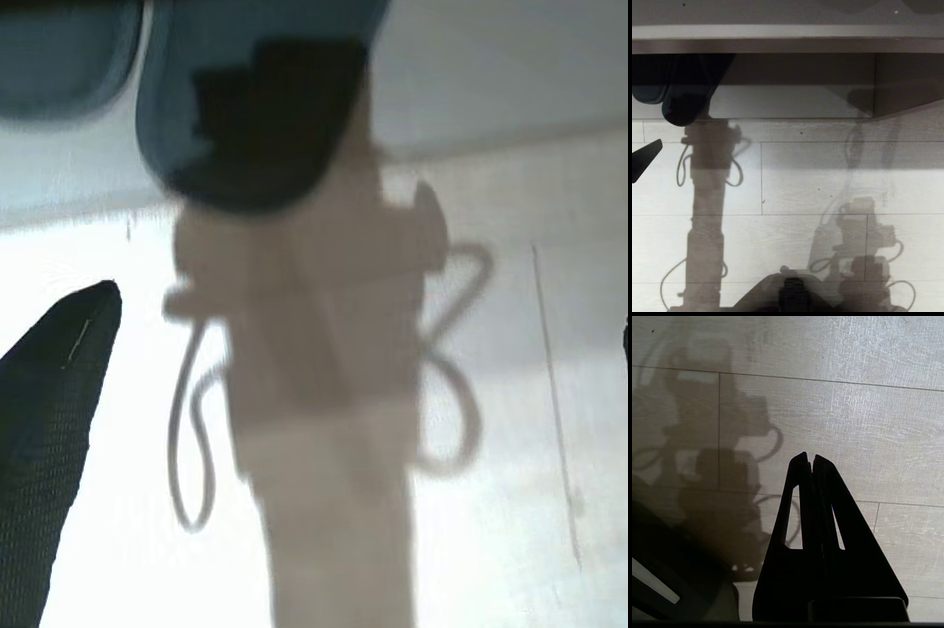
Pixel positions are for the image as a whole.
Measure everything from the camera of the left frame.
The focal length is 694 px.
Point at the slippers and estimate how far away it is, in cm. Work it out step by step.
Location: (258, 112)
Endpoints: (146, 49), (359, 92)
Span in pixels = √((359 - 146)² + (92 - 49)²) = 217 px
True span ≈ 8.7 cm
Distance = focal length × true span / span in pixels = 694 × 8.7 / 217 = 27.8 cm
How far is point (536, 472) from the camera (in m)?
0.417
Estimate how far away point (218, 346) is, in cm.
37.5
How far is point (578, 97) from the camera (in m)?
0.322
